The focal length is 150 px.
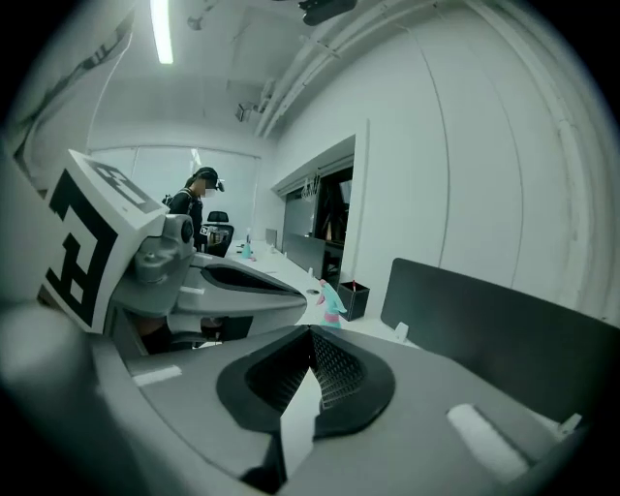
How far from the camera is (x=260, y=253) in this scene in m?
1.474

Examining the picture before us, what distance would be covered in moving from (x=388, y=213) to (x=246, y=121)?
9.432 ft

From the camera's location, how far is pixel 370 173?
2.490 ft

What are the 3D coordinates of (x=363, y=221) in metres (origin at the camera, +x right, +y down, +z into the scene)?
(0.312, -0.159, 0.817)

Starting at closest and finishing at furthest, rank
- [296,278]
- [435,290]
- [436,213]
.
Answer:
[435,290] → [436,213] → [296,278]

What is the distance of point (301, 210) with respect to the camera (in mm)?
2100

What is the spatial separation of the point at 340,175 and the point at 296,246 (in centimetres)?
84.4

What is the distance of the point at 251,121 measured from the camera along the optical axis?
6.561ft

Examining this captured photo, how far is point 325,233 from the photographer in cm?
166.6

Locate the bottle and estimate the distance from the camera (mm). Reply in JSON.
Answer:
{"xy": [331, 301], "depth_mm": 275}

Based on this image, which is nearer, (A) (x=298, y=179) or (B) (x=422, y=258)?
(B) (x=422, y=258)

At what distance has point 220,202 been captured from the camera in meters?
2.173

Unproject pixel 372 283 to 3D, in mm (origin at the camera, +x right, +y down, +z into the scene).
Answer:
(343, 192, 758)

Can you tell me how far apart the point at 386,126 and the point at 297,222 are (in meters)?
1.731

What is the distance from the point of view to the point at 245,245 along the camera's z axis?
1212 millimetres

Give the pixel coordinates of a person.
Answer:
(200,209)

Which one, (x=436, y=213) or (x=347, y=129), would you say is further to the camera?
(x=347, y=129)

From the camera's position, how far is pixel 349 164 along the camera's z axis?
1110 mm

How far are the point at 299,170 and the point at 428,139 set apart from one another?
4.462ft
